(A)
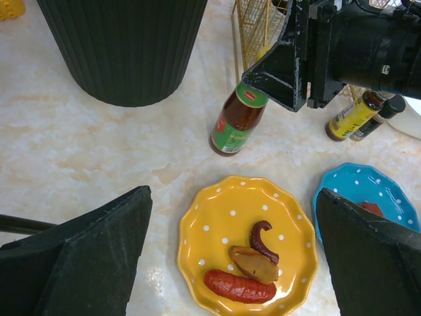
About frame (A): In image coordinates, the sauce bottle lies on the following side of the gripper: right.
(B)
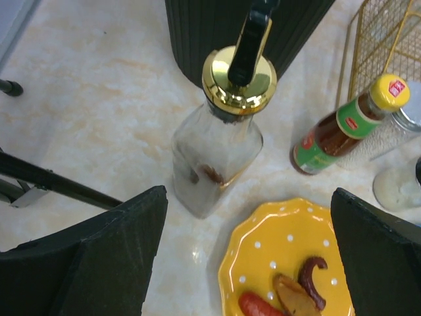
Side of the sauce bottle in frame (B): right.
